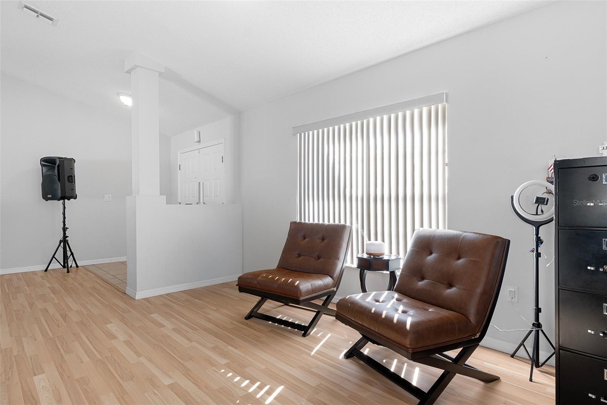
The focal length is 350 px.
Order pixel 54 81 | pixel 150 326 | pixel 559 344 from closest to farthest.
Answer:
pixel 559 344 → pixel 150 326 → pixel 54 81

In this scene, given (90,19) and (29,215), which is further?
(29,215)

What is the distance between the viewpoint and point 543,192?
238 cm

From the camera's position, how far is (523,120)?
247 centimetres

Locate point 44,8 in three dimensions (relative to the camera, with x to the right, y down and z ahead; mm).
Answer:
(-2549, -1900, 3393)

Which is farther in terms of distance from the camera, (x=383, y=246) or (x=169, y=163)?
(x=169, y=163)

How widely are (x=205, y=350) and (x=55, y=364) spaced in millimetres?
971

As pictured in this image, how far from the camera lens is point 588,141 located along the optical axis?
86.7 inches

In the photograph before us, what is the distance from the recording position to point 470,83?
274cm

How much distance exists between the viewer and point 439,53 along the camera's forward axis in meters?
2.93

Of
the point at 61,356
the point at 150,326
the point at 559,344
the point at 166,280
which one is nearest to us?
the point at 559,344

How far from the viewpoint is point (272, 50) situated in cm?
349

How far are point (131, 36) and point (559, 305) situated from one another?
432 centimetres

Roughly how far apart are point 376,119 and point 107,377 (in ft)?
9.87

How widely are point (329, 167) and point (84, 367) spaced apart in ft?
9.25

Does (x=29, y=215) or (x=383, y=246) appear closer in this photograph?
(x=383, y=246)

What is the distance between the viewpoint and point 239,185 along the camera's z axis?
5195 mm

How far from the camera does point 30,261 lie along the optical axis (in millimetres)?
5531

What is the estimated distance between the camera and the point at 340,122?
371 centimetres

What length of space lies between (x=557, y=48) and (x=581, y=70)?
0.74 feet

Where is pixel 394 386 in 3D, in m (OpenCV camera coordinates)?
(0.54, 1.09, 2.04)

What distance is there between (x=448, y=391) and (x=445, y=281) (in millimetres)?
630

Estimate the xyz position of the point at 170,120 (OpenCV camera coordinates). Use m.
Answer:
(-2.33, -1.44, 6.06)
